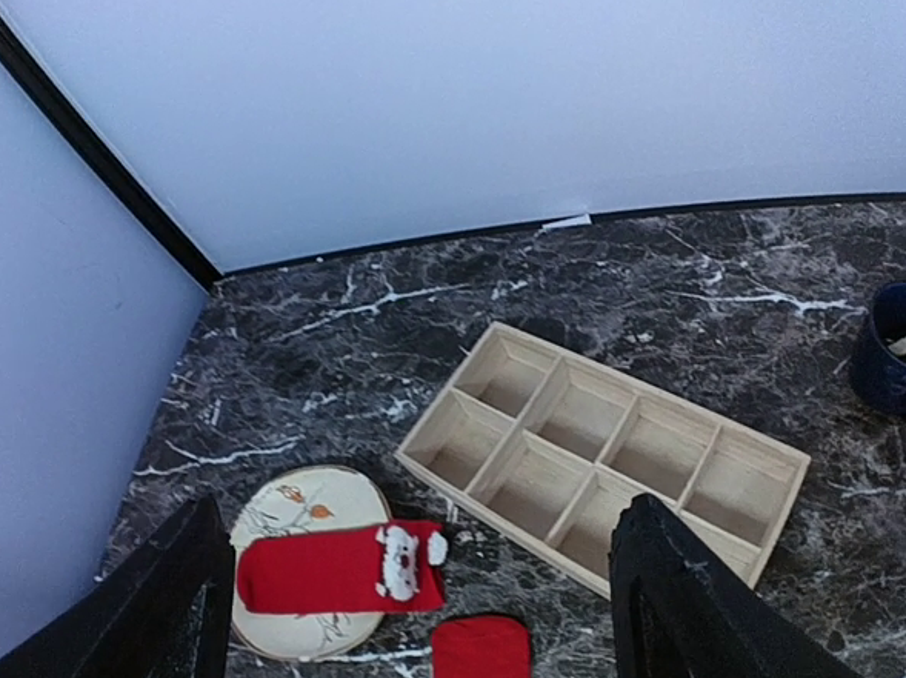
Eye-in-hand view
> I need the distance from the fingertips to the red sock located at [482, 657]. Measure in mm. Number only.
368
